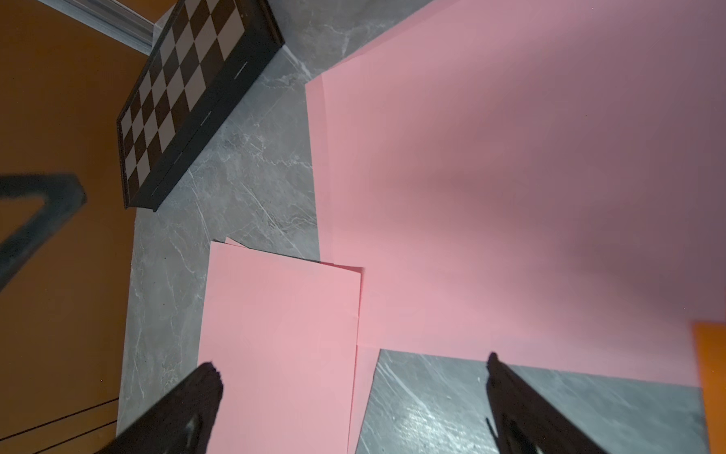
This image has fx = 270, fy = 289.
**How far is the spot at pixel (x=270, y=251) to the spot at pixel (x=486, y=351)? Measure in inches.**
7.7 in

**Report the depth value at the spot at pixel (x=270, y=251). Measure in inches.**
10.4 in

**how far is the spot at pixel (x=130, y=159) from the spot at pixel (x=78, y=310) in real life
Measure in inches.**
10.0 in

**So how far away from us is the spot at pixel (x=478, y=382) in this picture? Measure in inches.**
6.4 in

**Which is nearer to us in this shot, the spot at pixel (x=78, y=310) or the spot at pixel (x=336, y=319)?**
The spot at pixel (x=336, y=319)

